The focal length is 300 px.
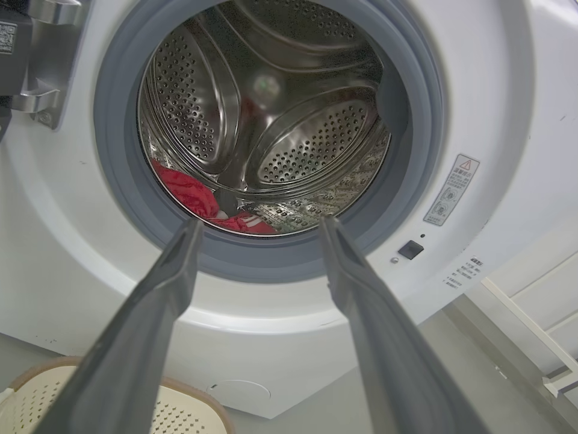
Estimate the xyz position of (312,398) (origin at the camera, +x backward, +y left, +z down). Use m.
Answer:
(-0.718, -0.054, 0.429)

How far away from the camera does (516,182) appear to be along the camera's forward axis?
0.307m

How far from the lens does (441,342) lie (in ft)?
4.173

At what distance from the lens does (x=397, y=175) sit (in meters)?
0.336

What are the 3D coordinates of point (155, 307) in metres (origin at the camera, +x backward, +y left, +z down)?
(-0.076, 0.035, 0.024)

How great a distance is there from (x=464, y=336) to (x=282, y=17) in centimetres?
152.8

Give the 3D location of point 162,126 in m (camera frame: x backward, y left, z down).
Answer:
(-0.637, 0.282, -0.201)

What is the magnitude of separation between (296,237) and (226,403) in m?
0.361

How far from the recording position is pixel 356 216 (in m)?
0.396

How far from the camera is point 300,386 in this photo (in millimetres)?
519

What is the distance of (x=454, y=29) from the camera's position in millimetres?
242

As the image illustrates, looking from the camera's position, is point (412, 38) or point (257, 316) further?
point (257, 316)

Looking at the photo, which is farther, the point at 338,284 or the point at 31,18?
the point at 31,18

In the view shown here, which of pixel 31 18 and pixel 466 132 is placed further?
pixel 466 132

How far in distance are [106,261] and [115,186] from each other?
0.379 ft

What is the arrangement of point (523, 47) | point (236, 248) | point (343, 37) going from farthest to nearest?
point (343, 37) → point (236, 248) → point (523, 47)

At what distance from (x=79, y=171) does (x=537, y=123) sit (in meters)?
0.447

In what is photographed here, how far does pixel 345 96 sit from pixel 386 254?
40.8cm

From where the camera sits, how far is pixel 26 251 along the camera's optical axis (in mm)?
327

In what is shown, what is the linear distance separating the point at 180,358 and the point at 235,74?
0.530m

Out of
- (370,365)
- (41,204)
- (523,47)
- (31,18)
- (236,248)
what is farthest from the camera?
(236,248)

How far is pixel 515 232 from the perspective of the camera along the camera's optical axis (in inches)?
13.52

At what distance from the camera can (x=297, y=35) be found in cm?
55.5
